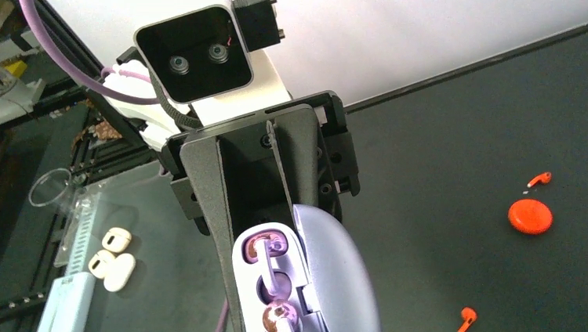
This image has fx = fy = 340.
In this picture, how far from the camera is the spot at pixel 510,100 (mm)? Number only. 610
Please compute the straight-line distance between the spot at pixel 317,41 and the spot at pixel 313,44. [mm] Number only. 10
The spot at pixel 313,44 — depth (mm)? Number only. 653
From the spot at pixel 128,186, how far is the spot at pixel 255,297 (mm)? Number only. 726
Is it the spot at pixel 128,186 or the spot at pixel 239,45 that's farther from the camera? spot at pixel 128,186
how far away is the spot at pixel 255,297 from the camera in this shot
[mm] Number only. 119
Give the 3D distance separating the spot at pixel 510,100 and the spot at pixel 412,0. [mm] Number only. 254
